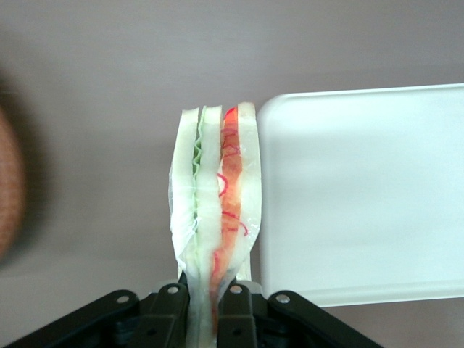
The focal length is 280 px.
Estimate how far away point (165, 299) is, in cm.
11.1
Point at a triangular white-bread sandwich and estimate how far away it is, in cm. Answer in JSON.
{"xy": [214, 177], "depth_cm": 14.1}
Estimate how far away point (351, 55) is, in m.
0.29
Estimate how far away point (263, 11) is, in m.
0.28
